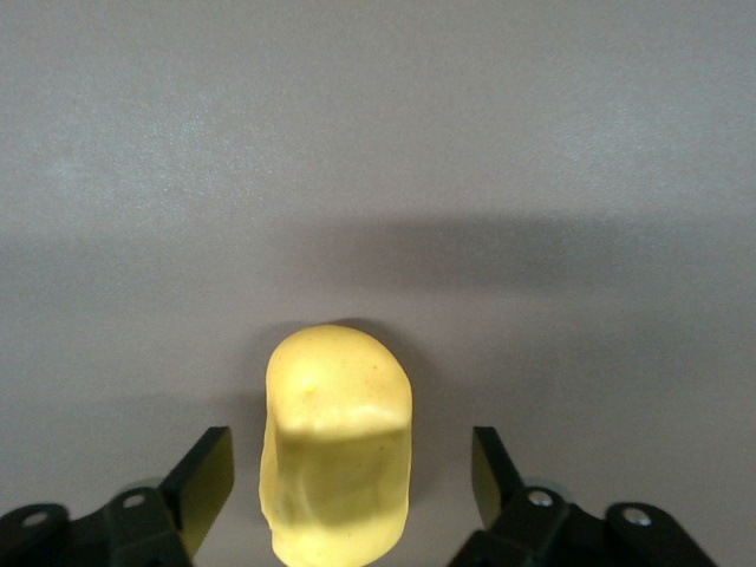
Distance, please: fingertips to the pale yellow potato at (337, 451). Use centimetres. 1.4
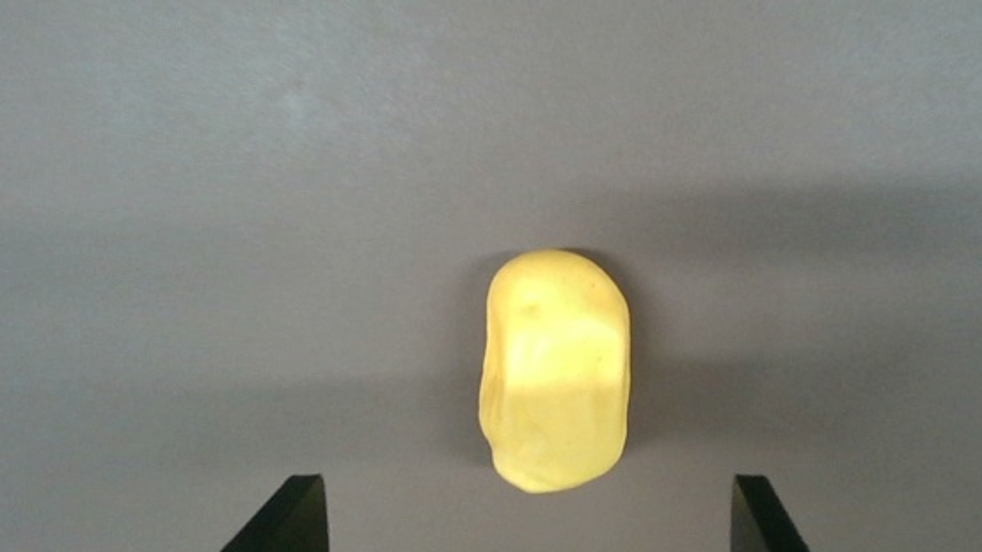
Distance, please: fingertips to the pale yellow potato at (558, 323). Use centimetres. 7.9
